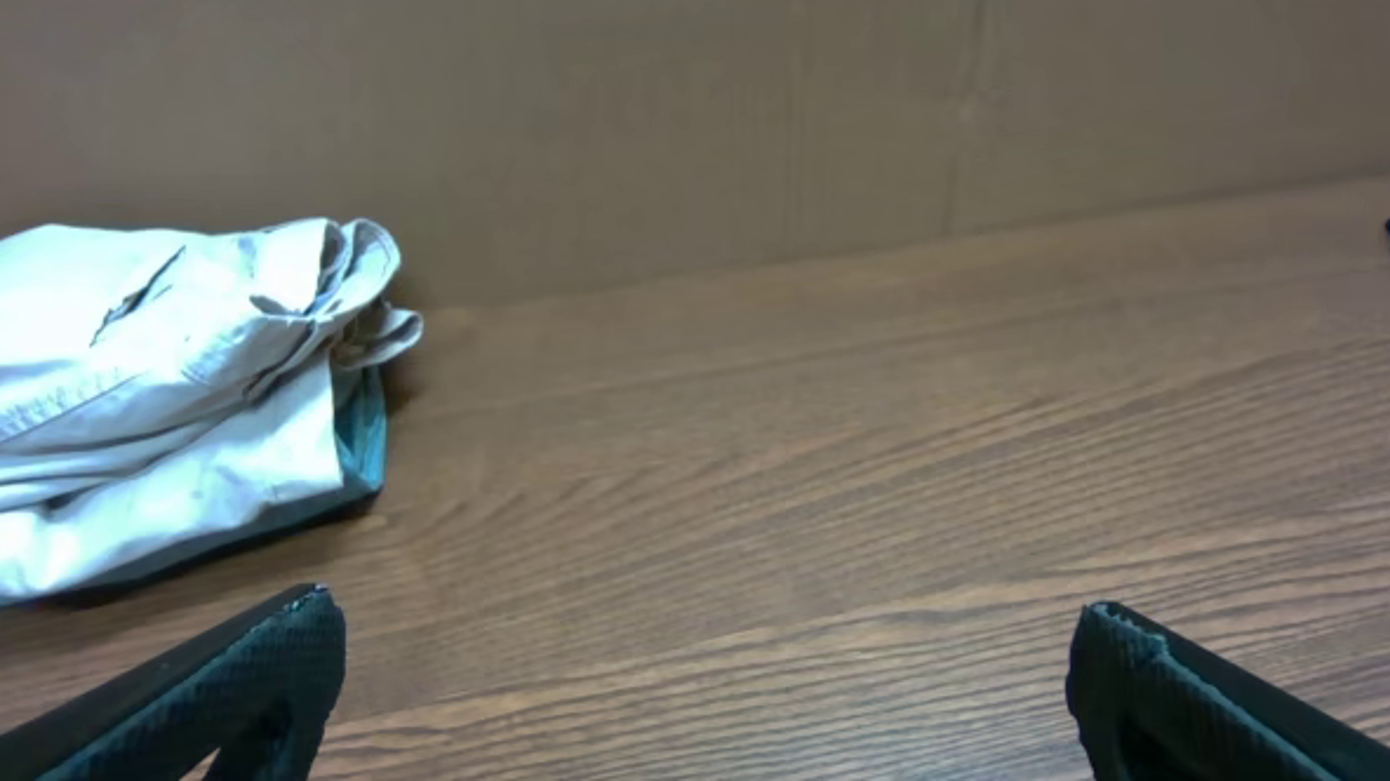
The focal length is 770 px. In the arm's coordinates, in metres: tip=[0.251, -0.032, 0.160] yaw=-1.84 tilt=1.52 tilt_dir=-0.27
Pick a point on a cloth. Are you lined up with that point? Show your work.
Cloth: pixel (154, 354)
Spot straight below the gripper: below the picture
Error right in the picture ≈ -0.235 m
Error up in the picture ≈ 0.208 m
Picture right, in the arm's axes = (cos(yaw), sin(yaw)) = (cos(-1.84), sin(-1.84)) = (-0.266, -0.964)
Picture up, in the arm's axes = (-sin(yaw), cos(yaw)) = (0.964, -0.266)
Move = error right × picture right + error up × picture up = -0.235 × (-0.266, -0.964) + 0.208 × (0.964, -0.266) = (0.263, 0.171) m
Goal = tip + move = (0.251, -0.032) + (0.263, 0.171) = (0.514, 0.139) m
Distance to move = √(0.263² + 0.171²) = 0.314 m
Lined up (within 0.02 m)? 0.314 ≥ 0.02, so no
